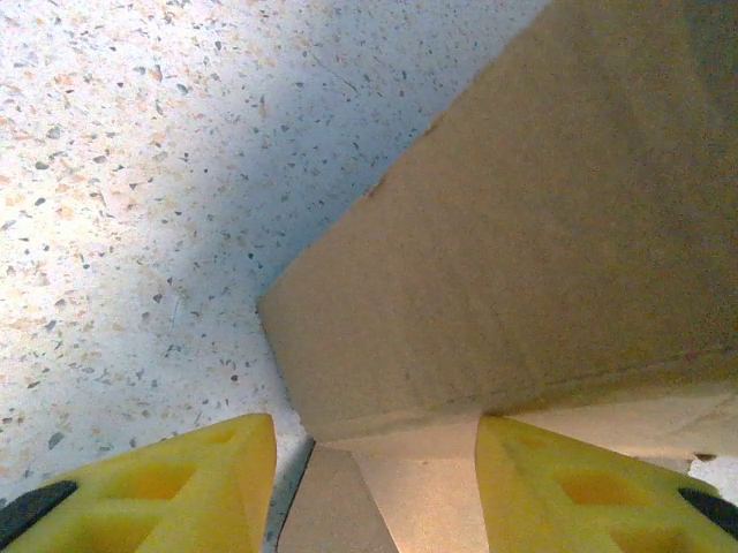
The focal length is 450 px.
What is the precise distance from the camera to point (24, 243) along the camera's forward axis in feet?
0.428

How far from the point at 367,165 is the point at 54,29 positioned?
0.409 feet

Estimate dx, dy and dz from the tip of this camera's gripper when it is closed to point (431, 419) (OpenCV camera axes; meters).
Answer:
(0.014, 0.000, 0.014)

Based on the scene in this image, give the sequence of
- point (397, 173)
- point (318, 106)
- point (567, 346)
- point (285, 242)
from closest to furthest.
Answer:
1. point (567, 346)
2. point (397, 173)
3. point (285, 242)
4. point (318, 106)

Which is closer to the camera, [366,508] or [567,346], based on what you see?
[567,346]

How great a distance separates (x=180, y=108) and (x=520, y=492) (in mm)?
163

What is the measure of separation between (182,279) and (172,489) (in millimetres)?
95

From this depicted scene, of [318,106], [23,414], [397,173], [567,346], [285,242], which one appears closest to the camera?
[567,346]

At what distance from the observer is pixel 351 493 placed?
0.179 metres

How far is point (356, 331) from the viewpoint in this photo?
0.397 feet

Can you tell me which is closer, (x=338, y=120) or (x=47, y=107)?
(x=47, y=107)

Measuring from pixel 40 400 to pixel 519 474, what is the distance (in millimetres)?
131

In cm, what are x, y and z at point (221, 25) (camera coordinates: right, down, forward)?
(-5.9, -10.0, 17.9)

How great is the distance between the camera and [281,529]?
161 mm

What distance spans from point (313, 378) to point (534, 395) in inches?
3.29

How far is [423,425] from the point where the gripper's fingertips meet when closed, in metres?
0.022

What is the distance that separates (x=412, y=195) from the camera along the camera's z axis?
0.093m

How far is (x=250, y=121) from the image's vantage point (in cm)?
17.9

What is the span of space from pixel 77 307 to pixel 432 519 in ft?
0.550

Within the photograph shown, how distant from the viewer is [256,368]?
0.542ft

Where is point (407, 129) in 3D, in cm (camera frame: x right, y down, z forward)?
(2.0, -7.5, 23.1)

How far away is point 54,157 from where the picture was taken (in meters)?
0.138

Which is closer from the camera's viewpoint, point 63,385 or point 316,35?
point 63,385

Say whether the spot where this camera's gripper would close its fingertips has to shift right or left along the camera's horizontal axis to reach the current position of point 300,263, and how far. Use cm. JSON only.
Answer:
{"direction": "left", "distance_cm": 2.2}

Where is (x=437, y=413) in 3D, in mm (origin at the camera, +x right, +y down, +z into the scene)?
(16, 32, 103)

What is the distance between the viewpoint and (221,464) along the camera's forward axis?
0.069 meters

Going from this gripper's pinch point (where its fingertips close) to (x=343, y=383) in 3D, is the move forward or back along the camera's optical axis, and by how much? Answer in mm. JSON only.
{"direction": "forward", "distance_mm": 40}
